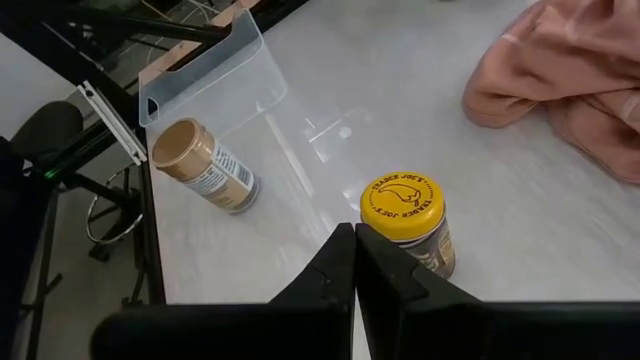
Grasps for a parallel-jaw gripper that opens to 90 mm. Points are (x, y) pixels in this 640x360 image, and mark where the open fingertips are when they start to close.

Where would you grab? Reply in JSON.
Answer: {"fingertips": [[169, 188], [221, 129]]}

